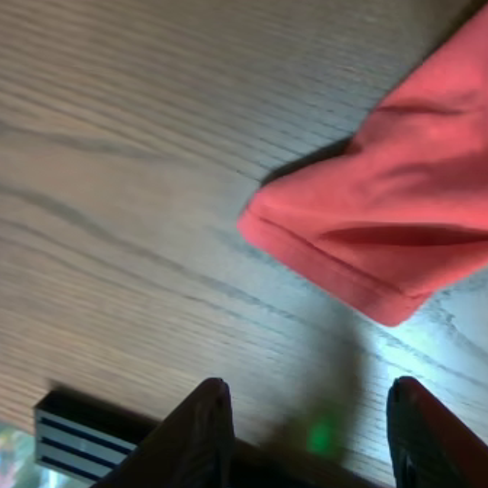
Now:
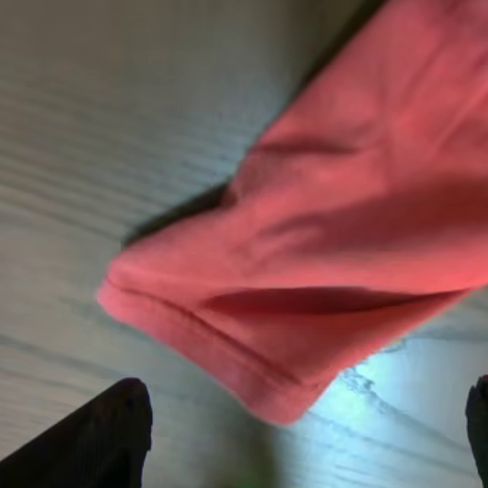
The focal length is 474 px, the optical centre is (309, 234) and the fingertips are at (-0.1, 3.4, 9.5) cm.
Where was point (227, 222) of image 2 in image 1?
[352, 165]
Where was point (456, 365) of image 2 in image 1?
out of view
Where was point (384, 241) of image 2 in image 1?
[479, 186]
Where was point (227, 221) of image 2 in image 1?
[353, 164]
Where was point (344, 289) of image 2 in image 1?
[443, 226]
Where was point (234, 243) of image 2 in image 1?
[356, 182]
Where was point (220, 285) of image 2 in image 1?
[340, 217]
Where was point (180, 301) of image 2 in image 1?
[302, 233]
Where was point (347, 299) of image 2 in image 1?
[445, 234]
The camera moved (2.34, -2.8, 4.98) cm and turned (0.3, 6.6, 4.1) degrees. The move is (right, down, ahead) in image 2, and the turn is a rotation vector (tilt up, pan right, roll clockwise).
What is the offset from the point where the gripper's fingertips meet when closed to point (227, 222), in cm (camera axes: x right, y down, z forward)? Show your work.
Match in image 1: (352, 165)
Lens distortion: small
With the camera's turn undone = (352, 165) rotated by (-0.3, -6.6, -4.1) degrees = (292, 167)
Shift in x = 292 - 227 = 65 px
Pixels from centre = 292 - 309 = -17 px
Depth = (focal length * move right - pixels from centre * move ahead) / shift = (474 * 2.34 - (-17) * 4.98) / 65 = (1109.16 - (-84.66)) / 65 = 1193.82 / 65 = 18.4 cm
Right of the camera = (x - centre x) * depth / focal length = (227 - 309) * 18.4 / 474 = -3.2 cm
Down from the camera = (y - centre y) * depth / focal length = (222 - 234) * 18.4 / 474 = -0.5 cm
From the fingertips = (right, down, depth) - fingertips = (-3.2, -0.5, 18.4) - (-0.1, 3.4, 9.5) = (-3.1, -3.9, 8.9) cm
Between the fingers? no
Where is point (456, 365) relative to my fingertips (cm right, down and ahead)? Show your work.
Match in image 1: out of view, so can't triangulate
Depth ~ 21.7 cm
Right of the camera = (x - centre x) * depth / focal length = (456 - 309) * 21.7 / 474 = 6.7 cm
Down from the camera = (y - centre y) * depth / focal length = (365 - 234) * 21.7 / 474 = 6.0 cm
From the fingertips = (right, down, depth) - fingertips = (6.7, 6.0, 21.7) - (-0.1, 3.4, 9.5) = (6.8, 2.6, 12.2) cm
Between the fingers? no
